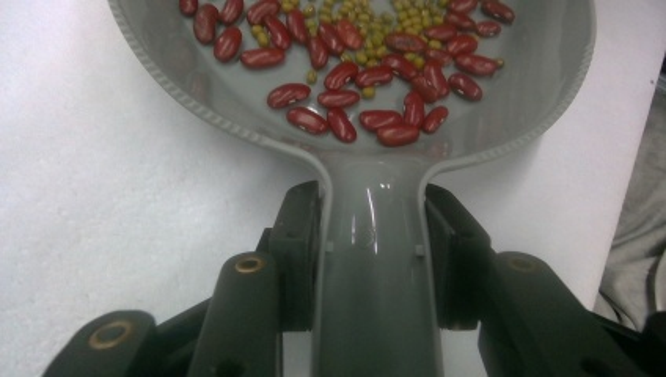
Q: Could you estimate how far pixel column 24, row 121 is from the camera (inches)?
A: It's roughly 4.7 in from the lens.
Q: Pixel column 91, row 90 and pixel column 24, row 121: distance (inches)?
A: That's roughly 0.9 in.
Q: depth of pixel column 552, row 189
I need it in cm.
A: Pixel column 552, row 189 sits about 15.9 cm away.
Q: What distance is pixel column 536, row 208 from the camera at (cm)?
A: The camera is 15.4 cm from pixel column 536, row 208.
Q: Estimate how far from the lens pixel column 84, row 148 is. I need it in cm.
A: Around 11.9 cm.
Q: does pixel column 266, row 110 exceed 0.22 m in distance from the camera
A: no
